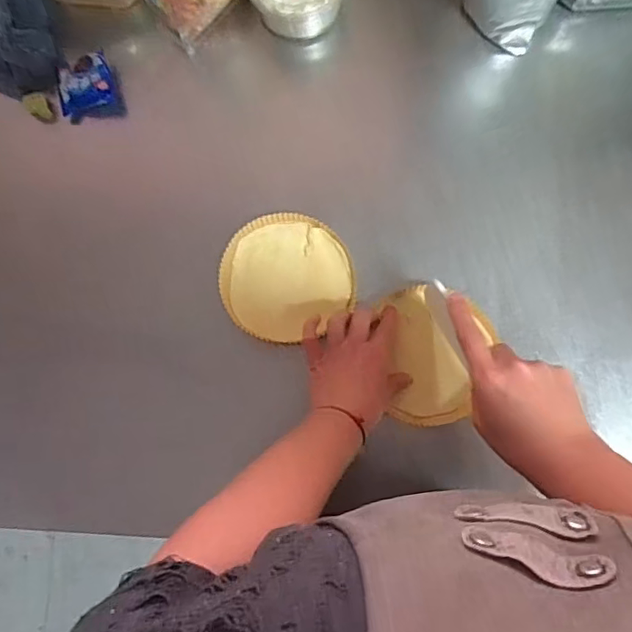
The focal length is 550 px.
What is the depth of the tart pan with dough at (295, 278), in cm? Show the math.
Edge pixels: (218, 278), (355, 278)
Real span ≈ 15.2 cm
Apparent span = 355 − 218 = 137 px
Distance from the camera = focal length × real span / apparent span = 550 × 15.2 / 137 = 61.0 cm
